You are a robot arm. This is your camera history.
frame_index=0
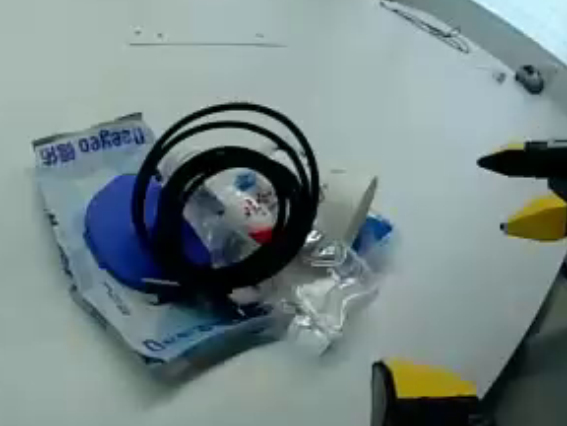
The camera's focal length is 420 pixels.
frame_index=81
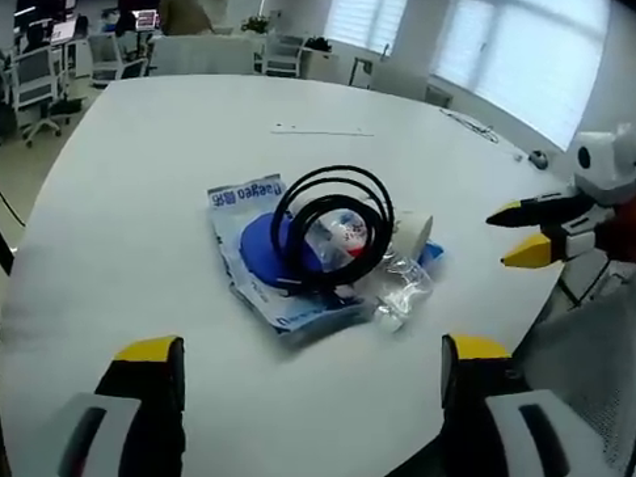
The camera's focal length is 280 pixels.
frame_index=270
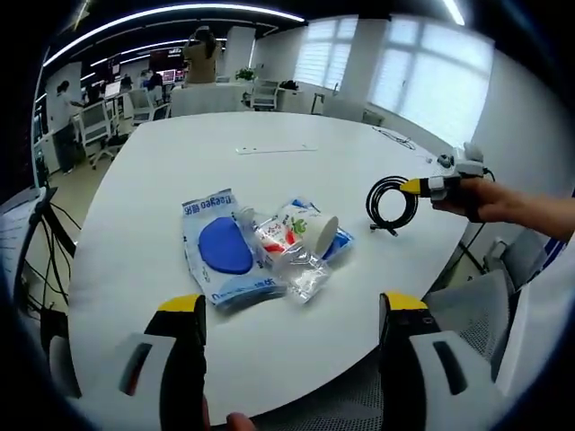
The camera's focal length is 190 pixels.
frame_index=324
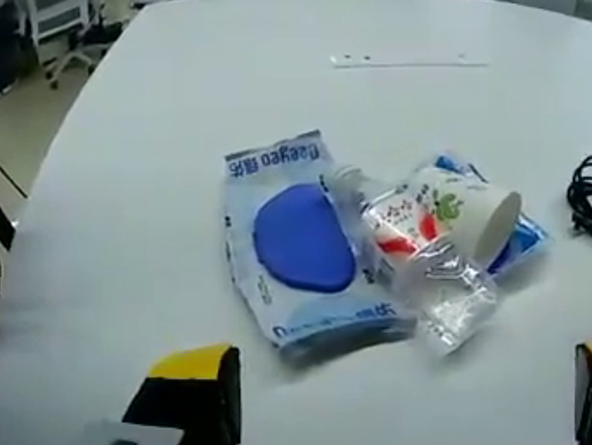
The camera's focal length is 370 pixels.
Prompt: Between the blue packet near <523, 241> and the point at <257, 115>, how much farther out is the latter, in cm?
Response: 18.3 cm

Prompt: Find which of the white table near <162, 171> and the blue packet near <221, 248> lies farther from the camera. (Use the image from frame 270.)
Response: The white table

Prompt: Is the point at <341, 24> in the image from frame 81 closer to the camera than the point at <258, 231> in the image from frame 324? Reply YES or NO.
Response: NO

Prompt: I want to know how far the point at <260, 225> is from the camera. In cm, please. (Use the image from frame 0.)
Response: 26.5 cm

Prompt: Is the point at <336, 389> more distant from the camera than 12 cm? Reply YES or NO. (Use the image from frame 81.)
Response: YES

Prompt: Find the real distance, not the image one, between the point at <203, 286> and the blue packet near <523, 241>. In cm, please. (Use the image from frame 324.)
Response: 26.8 cm

